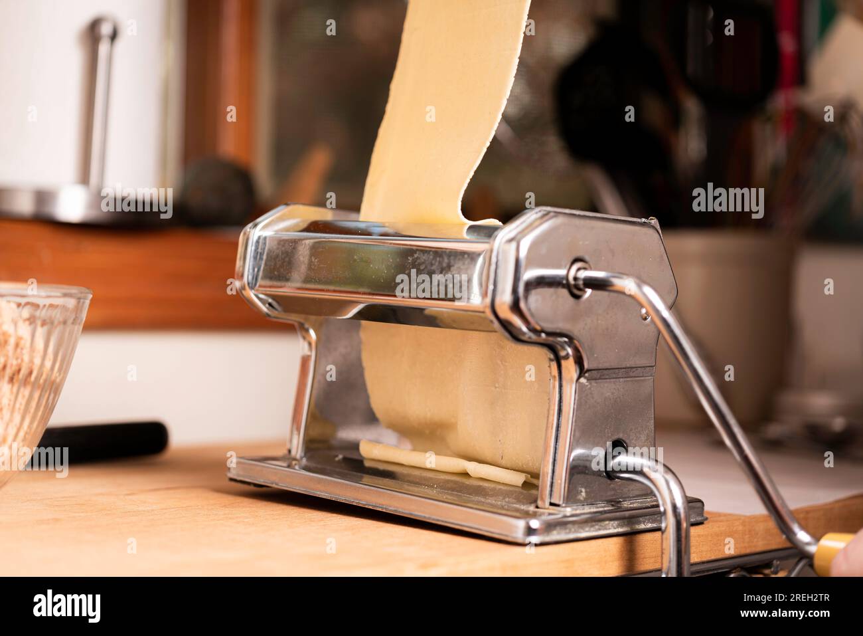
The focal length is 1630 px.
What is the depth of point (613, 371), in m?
0.647
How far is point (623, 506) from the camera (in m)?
0.649
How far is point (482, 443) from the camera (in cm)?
68.5
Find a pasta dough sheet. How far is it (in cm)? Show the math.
Location: (441, 462)
Edges: (360, 446), (534, 481)
Apparent size = √((534 - 360)² + (481 - 446)²) = 177 px
Actual size ≈ 7.7 cm
Depth = focal length × actual size / apparent size = 1630 × 7.7 / 177 = 70.9 cm
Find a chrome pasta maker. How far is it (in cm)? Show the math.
Location: (526, 308)
Edges: (237, 282), (816, 541)
Apparent size = √((816 - 237)² + (541 - 282)²) = 634 px
Actual size ≈ 25.2 cm
Depth = focal length × actual size / apparent size = 1630 × 25.2 / 634 = 64.8 cm
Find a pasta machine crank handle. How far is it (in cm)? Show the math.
Location: (708, 403)
Edges: (581, 261), (828, 572)
Apparent size = √((828 - 581)² + (572 - 261)²) = 397 px
Actual size ≈ 15.2 cm
Depth = focal length × actual size / apparent size = 1630 × 15.2 / 397 = 62.4 cm
